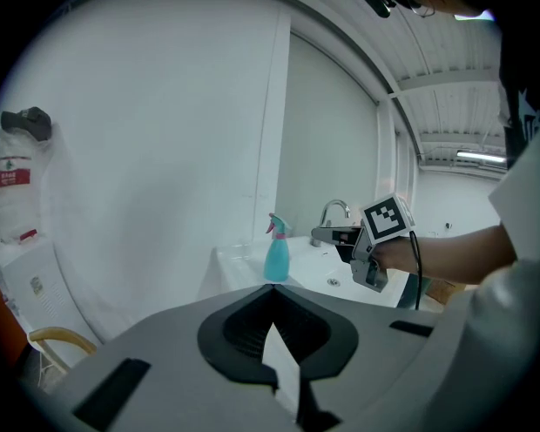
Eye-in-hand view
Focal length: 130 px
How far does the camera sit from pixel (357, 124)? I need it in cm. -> I'd say 107.0 cm.
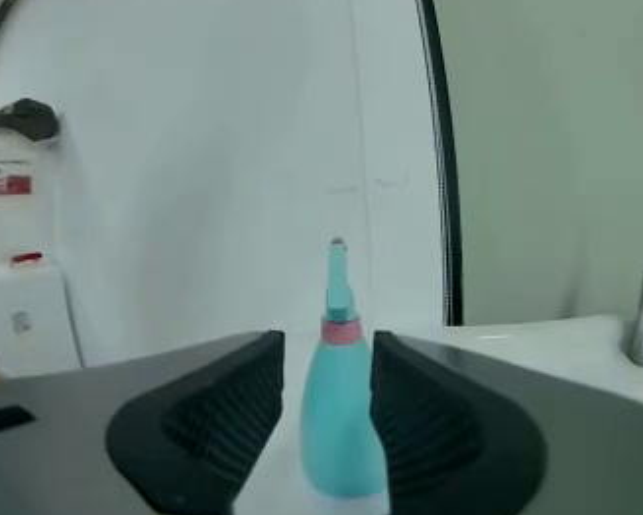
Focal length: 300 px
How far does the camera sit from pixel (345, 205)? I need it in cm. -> I'd say 41.1 cm.
